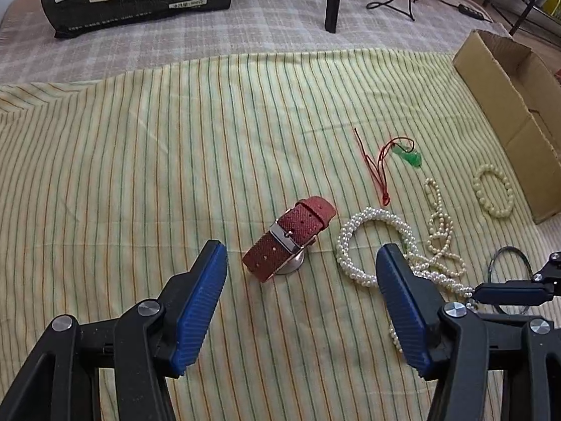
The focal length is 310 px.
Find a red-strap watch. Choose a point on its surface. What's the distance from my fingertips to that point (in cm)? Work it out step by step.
Where the fingertips would meet: at (298, 249), depth ≈ 13.1 cm
Red-strap watch: at (296, 229), depth ≈ 15.8 cm
Forward = object depth - fingertip depth = 15.8 - 13.1 = 2.7 cm
Right of the fingertips ≈ -0.1 cm
Down from the fingertips ≈ -0.4 cm
Distance = √(forward² + right² + down²) = √(2.7² + (-0.1)² + (-0.4)²) = 2.7 cm
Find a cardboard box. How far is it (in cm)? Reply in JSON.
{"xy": [550, 148], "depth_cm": 23.6}
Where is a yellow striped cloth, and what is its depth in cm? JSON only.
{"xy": [70, 197], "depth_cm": 18.0}
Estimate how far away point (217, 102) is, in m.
0.26
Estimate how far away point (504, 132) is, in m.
0.30
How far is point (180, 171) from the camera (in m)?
0.21
